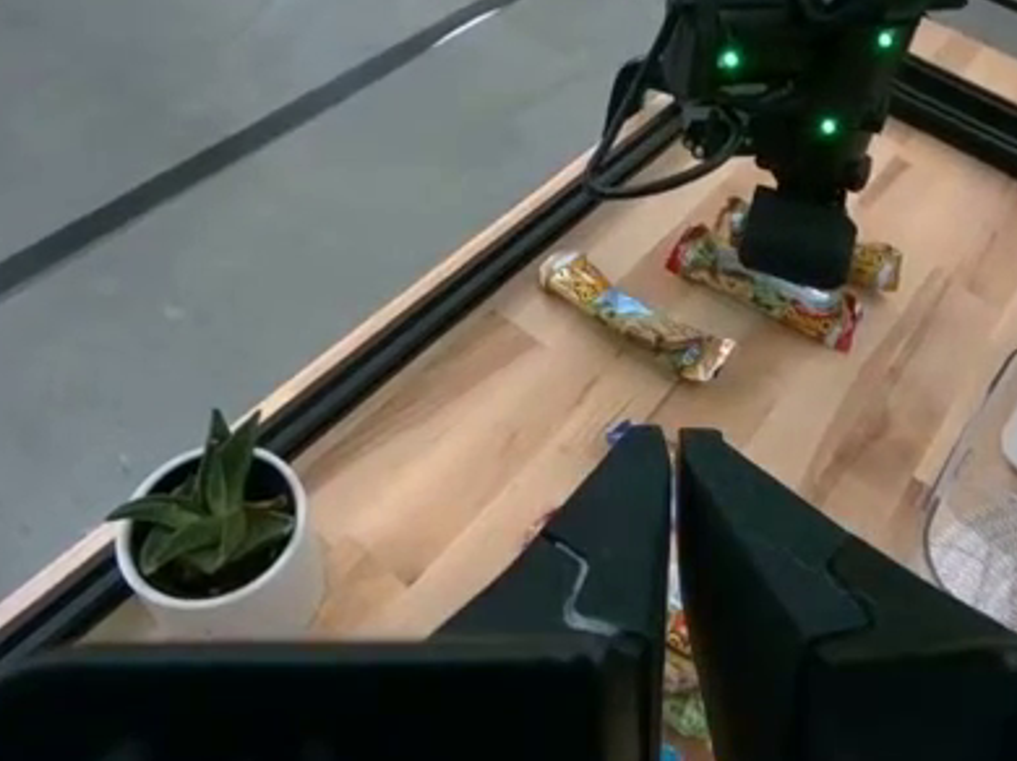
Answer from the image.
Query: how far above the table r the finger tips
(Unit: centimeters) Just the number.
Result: 32.5
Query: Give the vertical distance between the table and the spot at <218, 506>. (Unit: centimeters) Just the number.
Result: 8.2
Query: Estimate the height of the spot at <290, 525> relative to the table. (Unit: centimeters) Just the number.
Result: 7.3
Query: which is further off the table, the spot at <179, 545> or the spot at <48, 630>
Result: spot at <179, 545>
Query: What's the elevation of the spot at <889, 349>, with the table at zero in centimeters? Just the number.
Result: 0.0
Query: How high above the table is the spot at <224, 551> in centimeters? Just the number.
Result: 7.8
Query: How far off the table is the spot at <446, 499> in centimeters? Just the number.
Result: 0.0
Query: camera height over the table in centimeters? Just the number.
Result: 42.0
